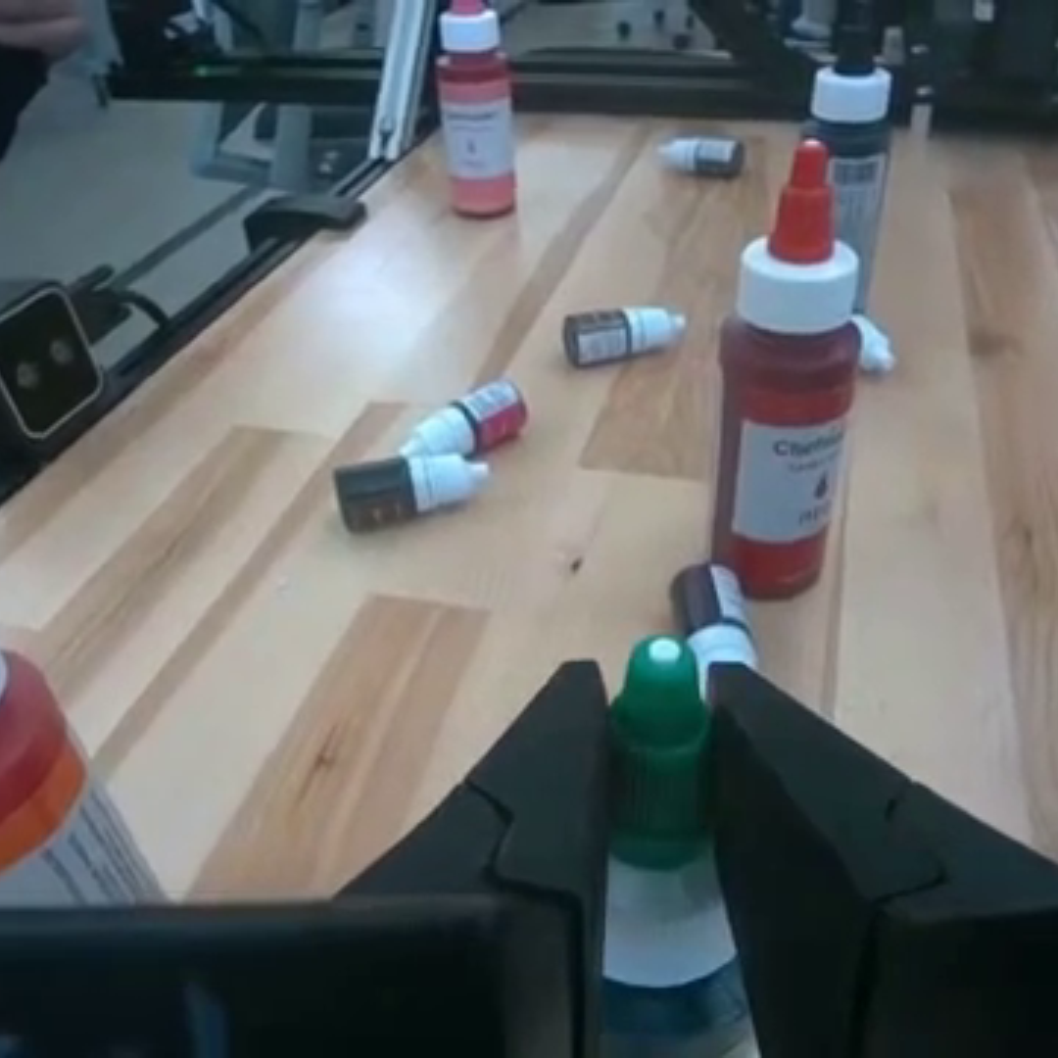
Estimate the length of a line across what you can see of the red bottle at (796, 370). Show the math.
Physical size ≈ 3.1 cm
Opposite edges: (725, 367), (854, 373)
Size in the image = √((854 − 725)² + (373 − 367)²) = 129 px
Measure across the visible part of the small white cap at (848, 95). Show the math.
Physical size ≈ 2.7 cm
Opposite edges: (812, 95), (889, 95)
Size in the image = 889 − 812 = 77 px
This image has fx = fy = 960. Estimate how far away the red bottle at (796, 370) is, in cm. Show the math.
Distance from the camera = focal length × physical size / size in the image = 960 × 3.1 / 129 = 23.1 cm
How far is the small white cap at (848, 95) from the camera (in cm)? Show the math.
Distance from the camera = focal length × physical size / size in the image = 960 × 2.7 / 77 = 33.7 cm
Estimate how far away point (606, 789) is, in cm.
8.5
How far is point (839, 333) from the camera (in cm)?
22.6
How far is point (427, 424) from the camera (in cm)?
32.0
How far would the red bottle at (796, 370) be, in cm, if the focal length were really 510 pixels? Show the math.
Distance from the camera = focal length × physical size / size in the image = 510 × 3.1 / 129 = 12.3 cm
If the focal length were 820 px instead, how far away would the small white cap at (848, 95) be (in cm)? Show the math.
Distance from the camera = focal length × physical size / size in the image = 820 × 2.7 / 77 = 28.8 cm
